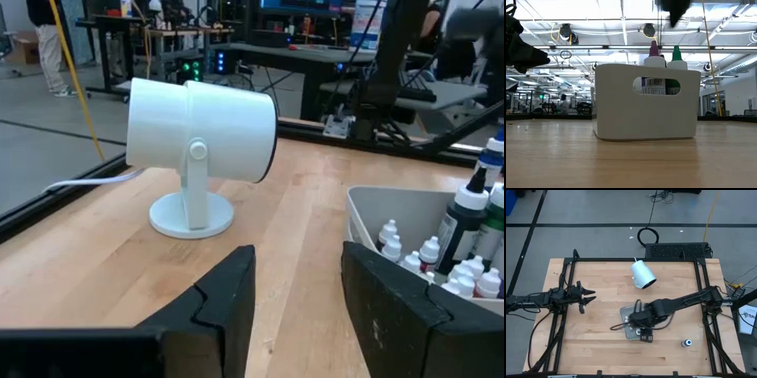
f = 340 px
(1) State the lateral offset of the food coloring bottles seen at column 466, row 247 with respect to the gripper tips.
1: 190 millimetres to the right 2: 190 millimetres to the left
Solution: 1
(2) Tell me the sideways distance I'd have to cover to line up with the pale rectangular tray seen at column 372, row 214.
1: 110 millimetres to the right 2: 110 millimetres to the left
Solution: 1
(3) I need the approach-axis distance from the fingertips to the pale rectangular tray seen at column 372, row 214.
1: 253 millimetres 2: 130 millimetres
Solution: 1
